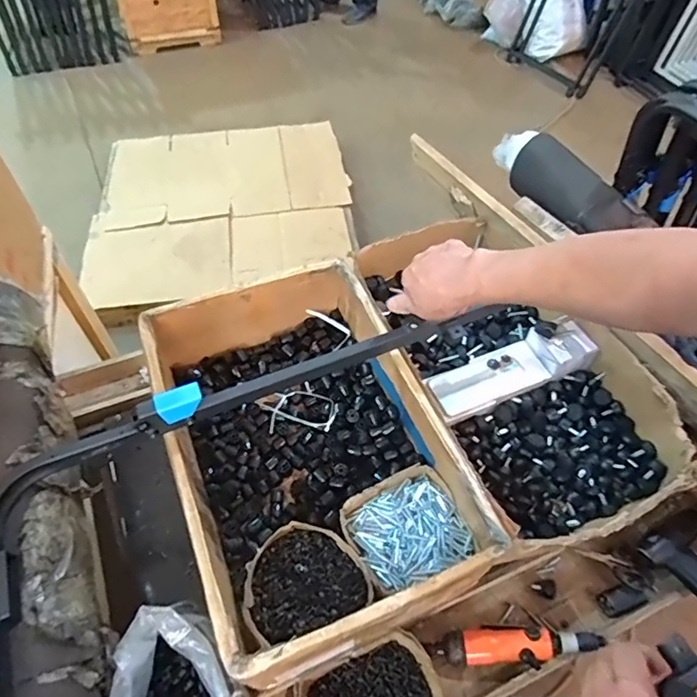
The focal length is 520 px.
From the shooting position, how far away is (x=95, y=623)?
0.58m

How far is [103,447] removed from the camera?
622 mm

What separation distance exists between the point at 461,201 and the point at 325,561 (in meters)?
0.71

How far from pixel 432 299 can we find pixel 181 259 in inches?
57.79

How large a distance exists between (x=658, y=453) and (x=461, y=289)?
1.533ft

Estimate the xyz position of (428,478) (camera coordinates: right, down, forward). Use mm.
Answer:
(116, 188, 752)

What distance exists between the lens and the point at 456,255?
0.59m

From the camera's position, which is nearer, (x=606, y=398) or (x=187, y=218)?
(x=606, y=398)

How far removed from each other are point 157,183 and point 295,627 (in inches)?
77.99

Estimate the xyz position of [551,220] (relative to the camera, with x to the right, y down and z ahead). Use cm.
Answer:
(39.1, -24.7, 100.1)

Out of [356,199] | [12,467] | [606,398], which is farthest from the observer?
[356,199]

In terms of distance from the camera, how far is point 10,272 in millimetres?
918

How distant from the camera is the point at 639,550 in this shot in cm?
79.1

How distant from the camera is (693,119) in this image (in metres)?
0.78

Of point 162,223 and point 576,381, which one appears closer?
point 576,381

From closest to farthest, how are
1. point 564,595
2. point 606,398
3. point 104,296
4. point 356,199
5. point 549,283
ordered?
point 549,283, point 564,595, point 606,398, point 104,296, point 356,199

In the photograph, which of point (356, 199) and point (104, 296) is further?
point (356, 199)

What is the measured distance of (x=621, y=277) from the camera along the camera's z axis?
1.380 feet

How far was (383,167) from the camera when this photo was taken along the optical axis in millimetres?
2291

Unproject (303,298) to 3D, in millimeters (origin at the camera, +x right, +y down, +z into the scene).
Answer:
(-79, -88, 908)

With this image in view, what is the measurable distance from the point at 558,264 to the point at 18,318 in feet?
2.53

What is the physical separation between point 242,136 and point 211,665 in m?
2.24

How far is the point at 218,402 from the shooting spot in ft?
2.23
